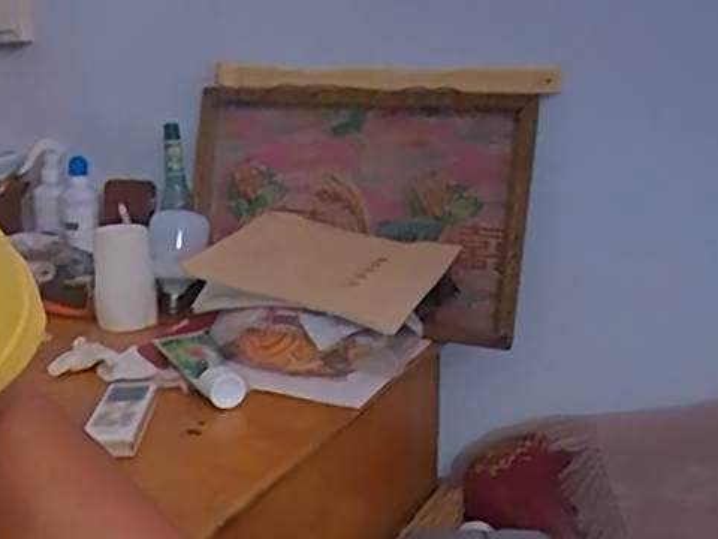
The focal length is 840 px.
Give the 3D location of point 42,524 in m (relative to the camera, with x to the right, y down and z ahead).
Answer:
(-0.156, 0.125, 0.416)

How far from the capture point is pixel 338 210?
1013 mm

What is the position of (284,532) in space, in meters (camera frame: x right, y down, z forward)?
(-0.070, 0.249, 0.800)

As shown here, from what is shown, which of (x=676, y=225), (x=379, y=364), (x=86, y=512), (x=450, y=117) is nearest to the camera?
(x=86, y=512)

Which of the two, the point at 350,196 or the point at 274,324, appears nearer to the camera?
the point at 274,324

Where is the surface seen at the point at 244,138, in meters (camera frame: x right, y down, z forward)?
(-0.146, -0.167, 1.077)

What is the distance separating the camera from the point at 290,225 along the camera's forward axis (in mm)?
1027

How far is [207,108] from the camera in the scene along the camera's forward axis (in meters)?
1.084

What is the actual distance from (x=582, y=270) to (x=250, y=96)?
466 mm

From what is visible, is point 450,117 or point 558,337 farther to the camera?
point 558,337

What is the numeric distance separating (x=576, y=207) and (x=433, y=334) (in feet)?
0.768

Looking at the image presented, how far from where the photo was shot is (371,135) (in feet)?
3.288

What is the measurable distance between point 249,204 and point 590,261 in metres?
0.425

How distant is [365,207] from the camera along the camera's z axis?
3.252ft

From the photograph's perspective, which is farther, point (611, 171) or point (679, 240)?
point (611, 171)

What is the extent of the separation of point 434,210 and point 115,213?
1.340 ft

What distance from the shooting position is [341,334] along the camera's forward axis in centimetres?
82.6

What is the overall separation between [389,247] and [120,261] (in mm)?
344

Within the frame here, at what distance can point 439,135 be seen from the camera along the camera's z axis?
0.944m

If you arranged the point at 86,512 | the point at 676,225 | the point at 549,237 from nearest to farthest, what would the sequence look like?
the point at 86,512
the point at 676,225
the point at 549,237

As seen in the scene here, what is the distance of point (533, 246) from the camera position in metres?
1.180

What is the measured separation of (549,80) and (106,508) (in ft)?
2.207

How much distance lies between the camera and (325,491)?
2.783 feet
